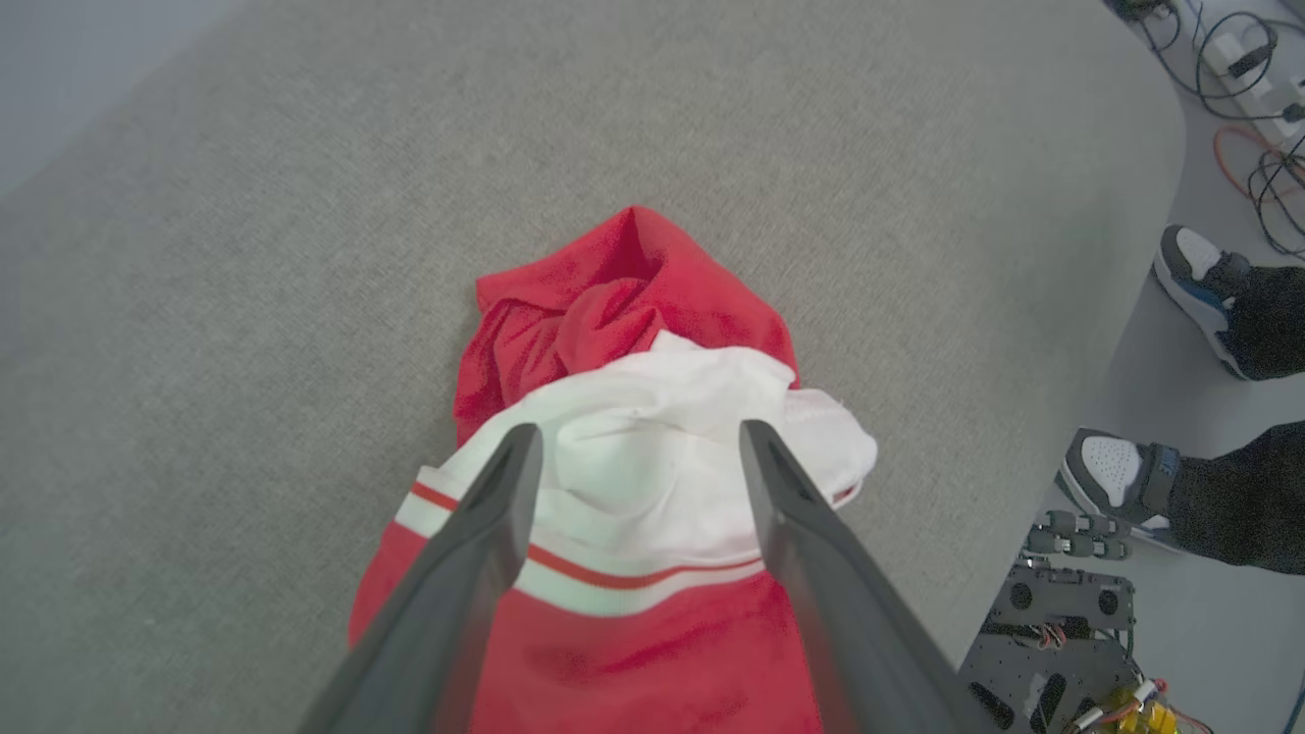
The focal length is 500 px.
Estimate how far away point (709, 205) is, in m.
0.235
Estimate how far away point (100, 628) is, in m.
0.167
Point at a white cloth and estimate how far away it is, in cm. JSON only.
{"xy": [640, 506], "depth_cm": 12.5}
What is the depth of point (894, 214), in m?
0.257
